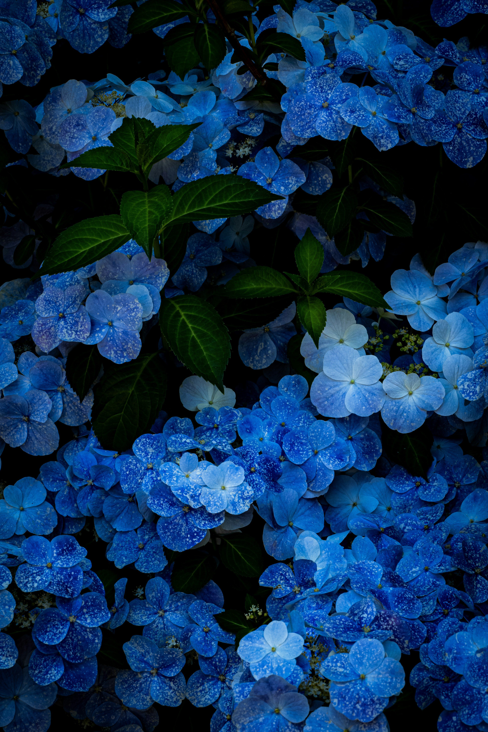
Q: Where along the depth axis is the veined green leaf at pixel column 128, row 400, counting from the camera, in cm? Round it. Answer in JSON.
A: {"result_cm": 75}
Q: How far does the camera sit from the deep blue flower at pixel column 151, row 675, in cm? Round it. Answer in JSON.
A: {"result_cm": 72}
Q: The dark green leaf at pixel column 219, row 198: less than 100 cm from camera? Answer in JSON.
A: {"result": true}
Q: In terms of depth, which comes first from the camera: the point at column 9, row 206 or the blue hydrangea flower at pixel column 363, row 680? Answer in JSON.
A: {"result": "blue hydrangea flower at pixel column 363, row 680"}
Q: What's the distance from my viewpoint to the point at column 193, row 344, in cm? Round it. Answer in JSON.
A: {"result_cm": 70}
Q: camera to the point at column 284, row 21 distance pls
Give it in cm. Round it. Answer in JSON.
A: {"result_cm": 78}
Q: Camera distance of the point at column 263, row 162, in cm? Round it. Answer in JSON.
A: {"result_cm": 78}
